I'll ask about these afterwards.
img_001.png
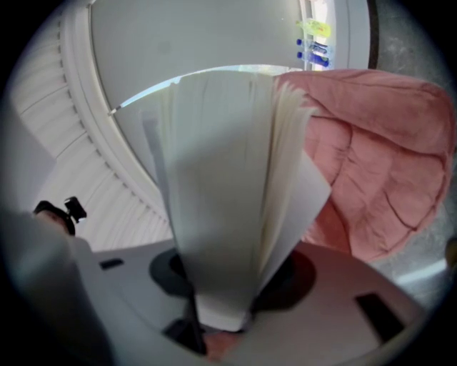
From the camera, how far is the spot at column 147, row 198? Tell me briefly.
Depth: 169.5cm.
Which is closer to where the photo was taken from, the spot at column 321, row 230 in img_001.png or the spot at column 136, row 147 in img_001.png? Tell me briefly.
Should be the spot at column 321, row 230 in img_001.png.
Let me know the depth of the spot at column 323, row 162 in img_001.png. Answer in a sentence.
The spot at column 323, row 162 in img_001.png sits about 40.7cm away.
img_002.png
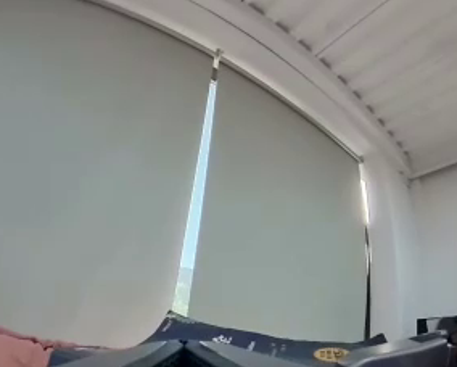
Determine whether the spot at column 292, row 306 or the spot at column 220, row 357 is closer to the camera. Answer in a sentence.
That would be the spot at column 220, row 357.
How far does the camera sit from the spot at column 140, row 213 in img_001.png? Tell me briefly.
About 169.8cm.
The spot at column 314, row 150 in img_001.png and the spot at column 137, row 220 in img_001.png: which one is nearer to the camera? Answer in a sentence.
That's the spot at column 314, row 150 in img_001.png.
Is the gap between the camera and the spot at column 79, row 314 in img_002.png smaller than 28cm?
no
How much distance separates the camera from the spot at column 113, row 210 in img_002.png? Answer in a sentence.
The camera is 81.5cm from the spot at column 113, row 210 in img_002.png.
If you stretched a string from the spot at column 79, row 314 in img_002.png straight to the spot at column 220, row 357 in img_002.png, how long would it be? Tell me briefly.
Close to 78.7cm.
